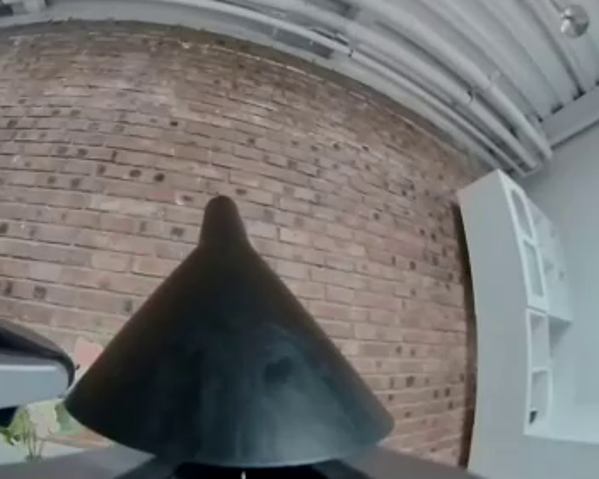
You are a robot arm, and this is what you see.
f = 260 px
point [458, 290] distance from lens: 48.2 in
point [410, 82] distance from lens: 58.4 in
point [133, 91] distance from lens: 32.4 in
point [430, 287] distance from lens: 44.4 in
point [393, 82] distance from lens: 61.0 in
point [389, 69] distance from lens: 56.4 in
